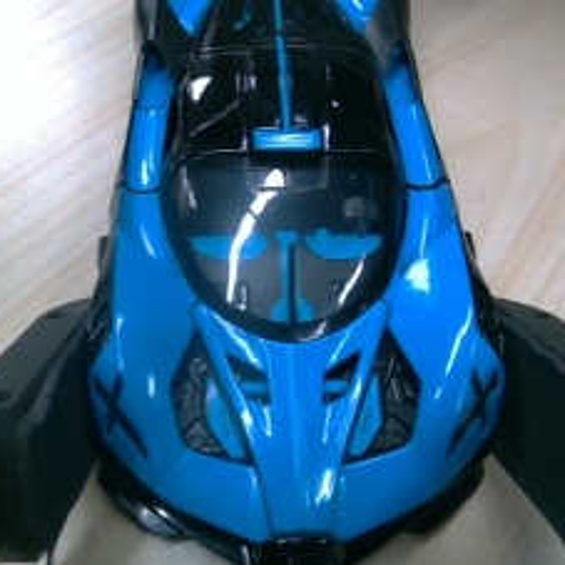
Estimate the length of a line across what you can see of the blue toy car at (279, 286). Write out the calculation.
Actual size ≈ 6.0 cm
Edge pixels: (98, 286), (484, 286)
Size in pixels = 484 - 98 = 386 px
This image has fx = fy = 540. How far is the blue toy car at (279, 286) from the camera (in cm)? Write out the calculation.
Depth = focal length * actual size / size in pixels = 540 * 6.0 / 386 = 8.4 cm
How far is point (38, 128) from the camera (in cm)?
14.4
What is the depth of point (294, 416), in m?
0.07
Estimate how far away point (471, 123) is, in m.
0.15
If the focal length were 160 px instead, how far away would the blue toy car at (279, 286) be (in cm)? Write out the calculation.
Depth = focal length * actual size / size in pixels = 160 * 6.0 / 386 = 2.5 cm
